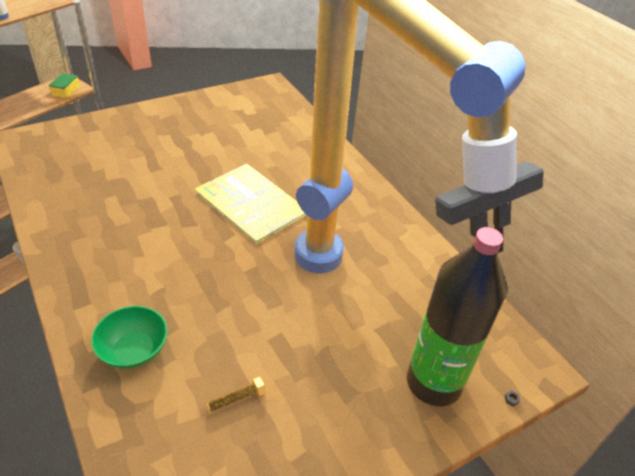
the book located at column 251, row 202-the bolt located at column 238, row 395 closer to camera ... bolt
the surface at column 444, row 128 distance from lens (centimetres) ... 145.5
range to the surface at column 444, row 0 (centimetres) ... 132.1
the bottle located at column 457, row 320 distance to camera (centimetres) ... 72.1
